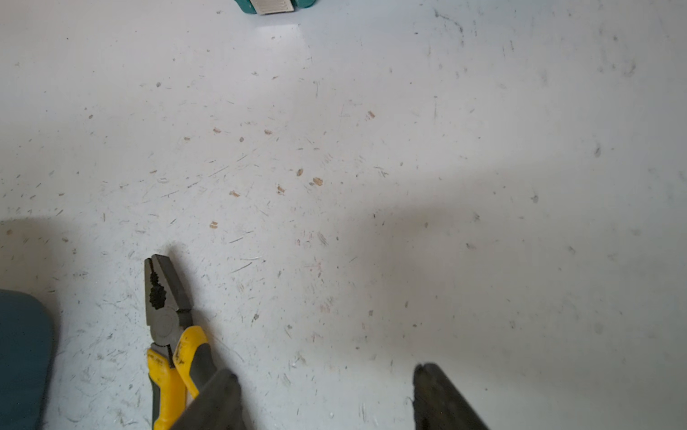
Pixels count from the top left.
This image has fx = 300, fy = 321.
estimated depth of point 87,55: 27.9 centimetres
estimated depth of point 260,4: 23.4 centimetres
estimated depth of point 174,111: 23.9 centimetres
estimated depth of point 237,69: 23.9 centimetres
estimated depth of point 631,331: 15.3 centimetres
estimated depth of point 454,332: 16.4 centimetres
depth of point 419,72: 20.9 centimetres
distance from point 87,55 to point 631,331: 45.1 centimetres
